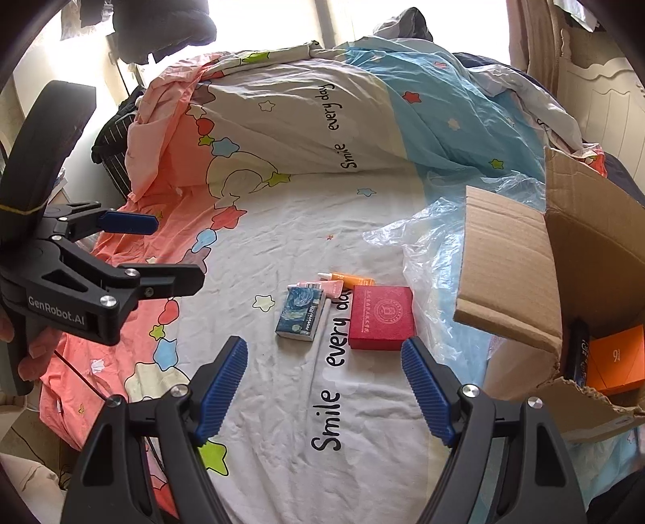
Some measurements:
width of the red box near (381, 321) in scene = 68 millimetres
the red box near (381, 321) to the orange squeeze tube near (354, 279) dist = 83 millimetres
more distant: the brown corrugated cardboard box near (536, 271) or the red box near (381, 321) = the red box
